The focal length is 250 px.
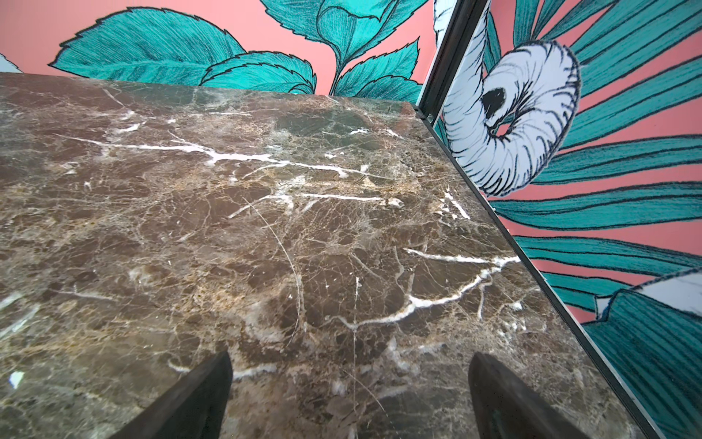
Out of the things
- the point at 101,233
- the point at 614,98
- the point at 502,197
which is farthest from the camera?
the point at 502,197

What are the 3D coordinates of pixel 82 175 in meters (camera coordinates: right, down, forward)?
(-0.229, -0.042, 0.212)

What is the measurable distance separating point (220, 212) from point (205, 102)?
179 mm

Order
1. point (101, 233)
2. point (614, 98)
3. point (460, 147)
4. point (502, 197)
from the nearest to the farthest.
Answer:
point (101, 233) → point (614, 98) → point (502, 197) → point (460, 147)

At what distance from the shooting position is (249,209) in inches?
8.66

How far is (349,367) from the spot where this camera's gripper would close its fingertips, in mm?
71

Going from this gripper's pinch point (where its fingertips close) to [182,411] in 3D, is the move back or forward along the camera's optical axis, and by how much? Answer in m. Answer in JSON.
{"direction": "back", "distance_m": 0.027}

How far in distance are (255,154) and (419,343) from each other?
0.232 m

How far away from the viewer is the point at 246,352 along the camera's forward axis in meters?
0.153

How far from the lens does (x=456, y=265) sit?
22.1 cm

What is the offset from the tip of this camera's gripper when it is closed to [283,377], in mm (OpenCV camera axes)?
(-38, 34, 53)

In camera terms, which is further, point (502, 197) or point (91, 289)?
point (502, 197)

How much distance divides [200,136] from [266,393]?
251 mm

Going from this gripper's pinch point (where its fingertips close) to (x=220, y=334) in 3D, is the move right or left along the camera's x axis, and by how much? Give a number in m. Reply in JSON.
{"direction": "left", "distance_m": 0.080}

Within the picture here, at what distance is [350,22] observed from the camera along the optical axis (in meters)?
0.355

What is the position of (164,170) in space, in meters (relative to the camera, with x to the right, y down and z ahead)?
(-0.173, -0.050, 0.231)

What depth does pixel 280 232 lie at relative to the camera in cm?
21.1

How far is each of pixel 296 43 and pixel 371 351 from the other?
15.48 inches

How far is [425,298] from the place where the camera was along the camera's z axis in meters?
0.196

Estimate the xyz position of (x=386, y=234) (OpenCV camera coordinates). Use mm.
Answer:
(36, 6, 230)

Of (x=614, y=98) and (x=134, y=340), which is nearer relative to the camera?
(x=134, y=340)

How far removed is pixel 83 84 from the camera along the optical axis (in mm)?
290

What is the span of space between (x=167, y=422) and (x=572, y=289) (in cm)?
35.3

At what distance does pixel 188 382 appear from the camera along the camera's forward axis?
7.4cm

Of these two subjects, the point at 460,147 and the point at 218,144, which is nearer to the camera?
the point at 218,144

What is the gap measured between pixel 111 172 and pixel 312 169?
179mm

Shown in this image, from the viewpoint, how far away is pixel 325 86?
409 mm
